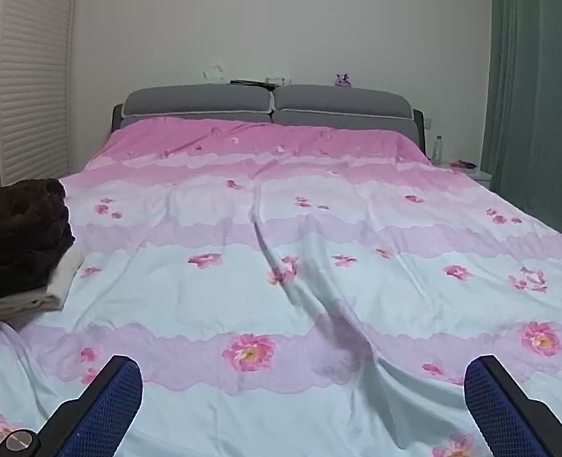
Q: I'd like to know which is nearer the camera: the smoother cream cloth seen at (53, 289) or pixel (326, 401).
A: pixel (326, 401)
